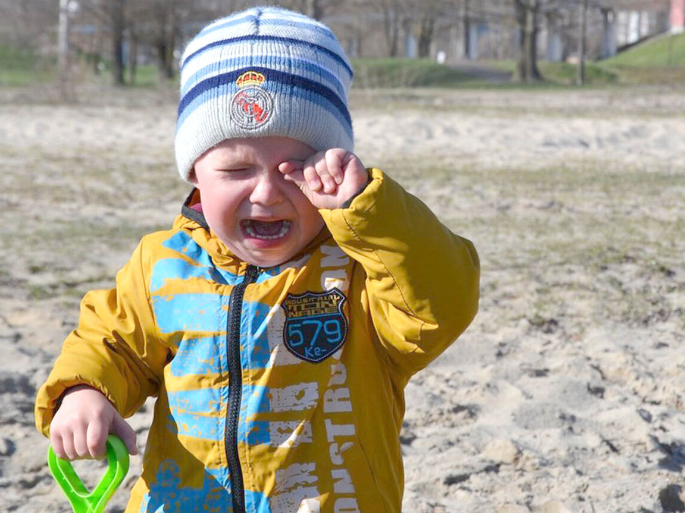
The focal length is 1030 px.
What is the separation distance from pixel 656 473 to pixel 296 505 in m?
1.49

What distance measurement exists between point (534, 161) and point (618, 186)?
1.83 m

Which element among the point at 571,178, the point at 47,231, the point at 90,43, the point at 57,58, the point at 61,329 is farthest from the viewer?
the point at 90,43

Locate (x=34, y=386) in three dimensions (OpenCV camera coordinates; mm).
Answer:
(-1072, 453, 3593)

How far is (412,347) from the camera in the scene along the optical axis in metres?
1.80

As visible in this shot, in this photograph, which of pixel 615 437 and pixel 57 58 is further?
pixel 57 58

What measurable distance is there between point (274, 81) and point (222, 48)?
0.13 meters

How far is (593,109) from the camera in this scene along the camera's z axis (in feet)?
55.9

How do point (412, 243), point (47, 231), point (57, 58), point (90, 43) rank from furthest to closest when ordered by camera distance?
point (90, 43), point (57, 58), point (47, 231), point (412, 243)

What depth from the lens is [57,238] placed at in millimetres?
6088

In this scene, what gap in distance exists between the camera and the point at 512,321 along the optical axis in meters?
4.37

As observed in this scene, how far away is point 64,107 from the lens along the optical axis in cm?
1772

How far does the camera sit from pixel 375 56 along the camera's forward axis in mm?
60437

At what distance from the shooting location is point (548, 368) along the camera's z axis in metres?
3.81

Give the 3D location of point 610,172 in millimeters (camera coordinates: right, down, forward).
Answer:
(2258, -711, 8710)

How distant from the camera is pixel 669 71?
3366 centimetres

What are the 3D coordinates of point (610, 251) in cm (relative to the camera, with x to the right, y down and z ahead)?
(145, -3, 559)

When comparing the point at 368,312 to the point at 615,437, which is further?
the point at 615,437

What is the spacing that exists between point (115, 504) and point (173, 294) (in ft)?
3.67

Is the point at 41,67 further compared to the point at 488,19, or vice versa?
the point at 488,19

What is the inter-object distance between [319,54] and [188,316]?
543 mm

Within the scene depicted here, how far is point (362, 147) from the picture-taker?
10938 mm

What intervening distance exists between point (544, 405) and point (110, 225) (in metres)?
3.84
